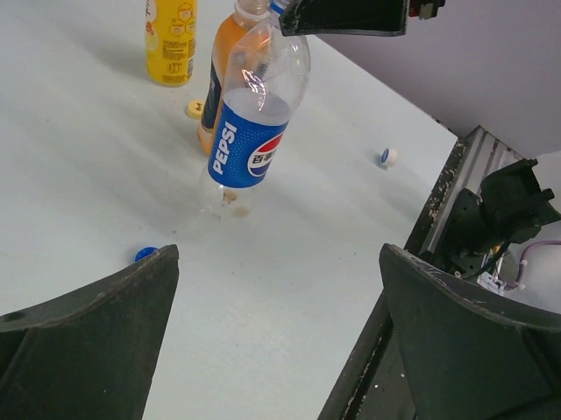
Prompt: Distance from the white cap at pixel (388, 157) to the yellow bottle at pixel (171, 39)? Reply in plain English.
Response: ~35.8 cm

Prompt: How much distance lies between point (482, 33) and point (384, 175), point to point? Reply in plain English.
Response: Roughly 32.9 cm.

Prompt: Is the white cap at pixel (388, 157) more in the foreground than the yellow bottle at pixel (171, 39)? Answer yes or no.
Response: No

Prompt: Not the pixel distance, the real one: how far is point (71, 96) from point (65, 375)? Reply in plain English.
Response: That's roughly 48.3 cm.

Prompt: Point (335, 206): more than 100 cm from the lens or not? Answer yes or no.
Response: No

